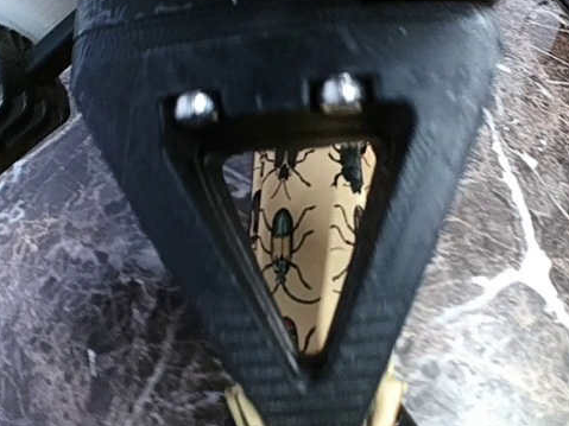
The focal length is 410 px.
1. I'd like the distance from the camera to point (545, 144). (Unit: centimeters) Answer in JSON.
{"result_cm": 16.2}
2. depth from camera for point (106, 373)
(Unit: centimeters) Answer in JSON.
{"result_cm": 10.7}
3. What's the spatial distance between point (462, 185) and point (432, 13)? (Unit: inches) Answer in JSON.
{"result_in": 4.3}
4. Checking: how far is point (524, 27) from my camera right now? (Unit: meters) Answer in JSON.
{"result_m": 0.235}
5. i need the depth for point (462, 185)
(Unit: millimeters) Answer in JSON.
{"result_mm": 147}
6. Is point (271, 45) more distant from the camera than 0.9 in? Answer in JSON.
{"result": true}
